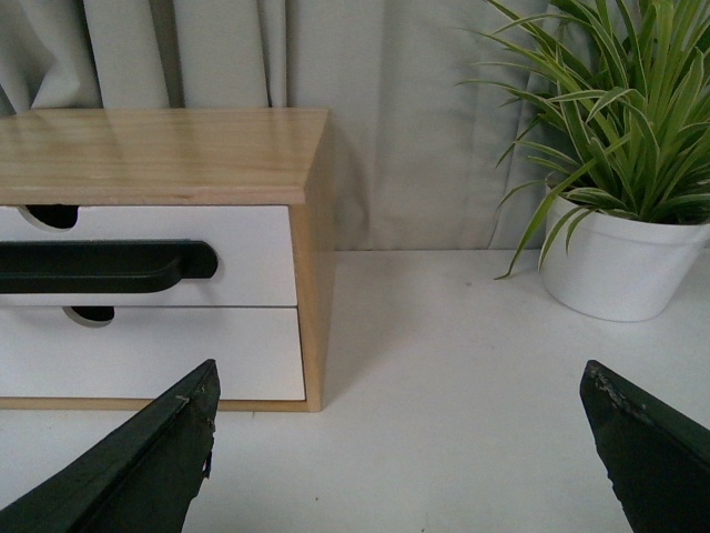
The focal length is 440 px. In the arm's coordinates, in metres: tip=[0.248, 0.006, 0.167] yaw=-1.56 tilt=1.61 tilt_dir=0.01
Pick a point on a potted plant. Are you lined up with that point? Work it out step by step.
Potted plant: at (625, 102)
Spot straight below the gripper: below the picture
Gap right in the picture ~ 0.192 m
Gap up in the picture ~ 0.269 m
Picture right, in the arm's axes = (cos(yaw), sin(yaw)) = (cos(-1.56), sin(-1.56)) = (0.011, -1.000)
Picture up, in the arm's axes = (-sin(yaw), cos(yaw)) = (1.000, 0.011)
Move = gap right * picture right + gap up * picture up = 0.192 * (0.011, -1.000) + 0.269 * (1.000, 0.011) = (0.271, -0.189) m
Target = tip + move = (0.248, 0.006) + (0.271, -0.189) = (0.519, -0.183) m
Length of the move = sqrt(0.271**2 + (-0.189)**2) = 0.330 m
Lined up (within 0.02 m)? 0.330 >= 0.02, so no
